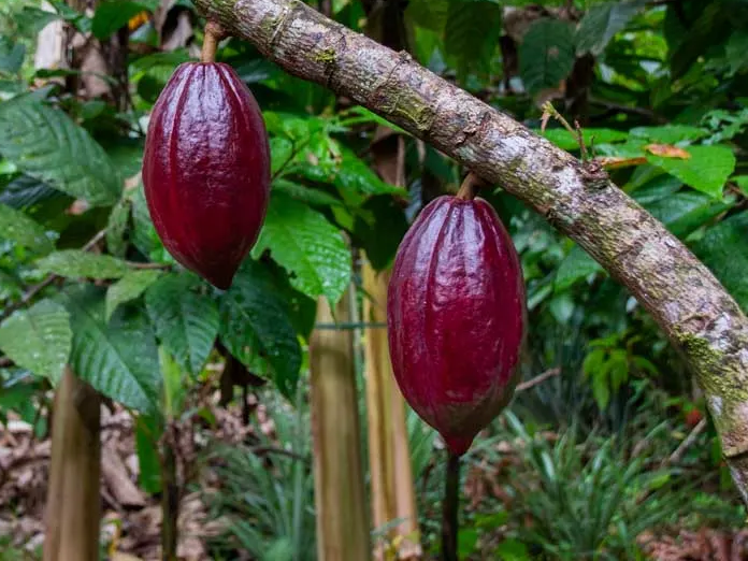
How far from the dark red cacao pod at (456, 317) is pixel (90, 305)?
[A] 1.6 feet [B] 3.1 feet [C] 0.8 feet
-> B
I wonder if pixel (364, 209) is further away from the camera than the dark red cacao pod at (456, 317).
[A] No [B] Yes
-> B
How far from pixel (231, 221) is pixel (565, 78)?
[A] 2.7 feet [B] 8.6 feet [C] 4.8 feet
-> C
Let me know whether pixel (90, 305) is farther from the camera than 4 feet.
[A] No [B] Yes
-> B
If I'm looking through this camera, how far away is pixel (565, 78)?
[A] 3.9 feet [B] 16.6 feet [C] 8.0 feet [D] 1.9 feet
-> C
